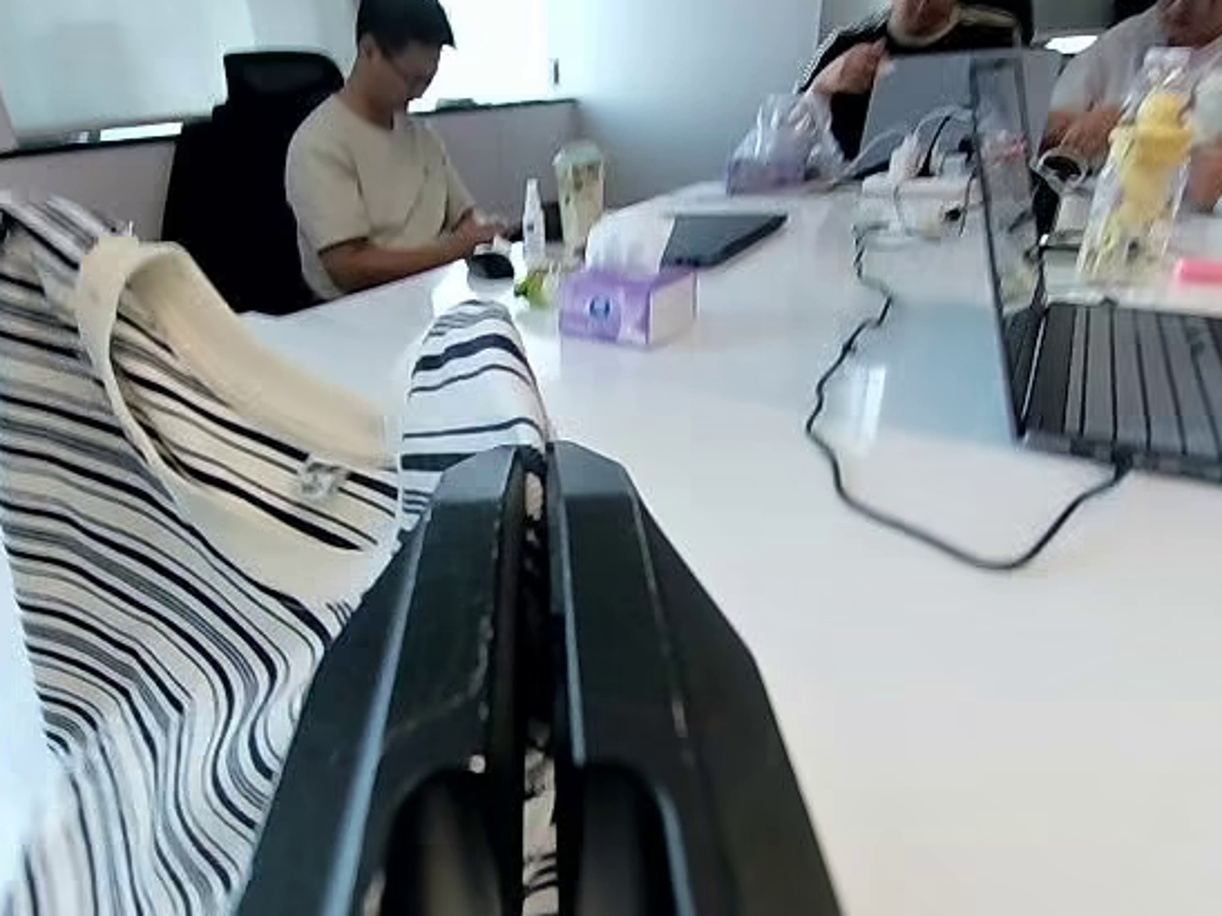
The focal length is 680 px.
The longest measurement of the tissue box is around 135 mm.
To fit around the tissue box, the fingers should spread 66 mm.
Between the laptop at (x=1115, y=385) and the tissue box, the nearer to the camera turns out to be the laptop.
